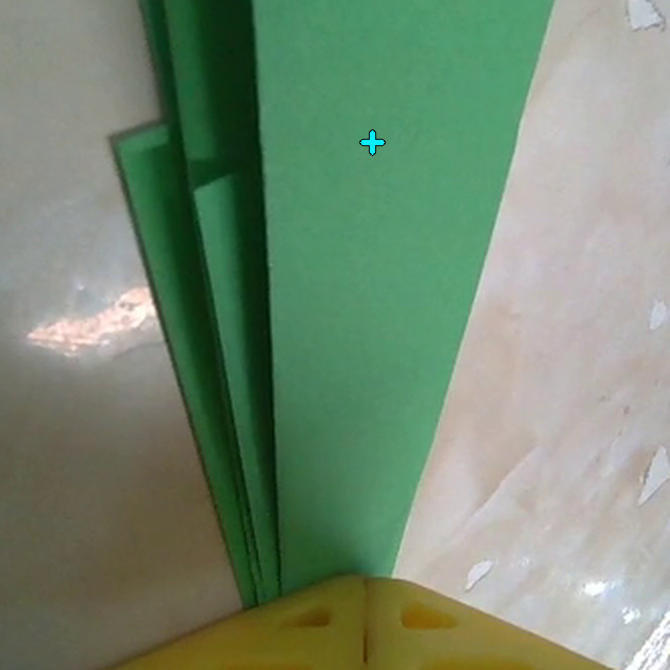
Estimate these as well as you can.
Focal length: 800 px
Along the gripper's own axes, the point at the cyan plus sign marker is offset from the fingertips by 0 in right, 2 in up and 0 in back.
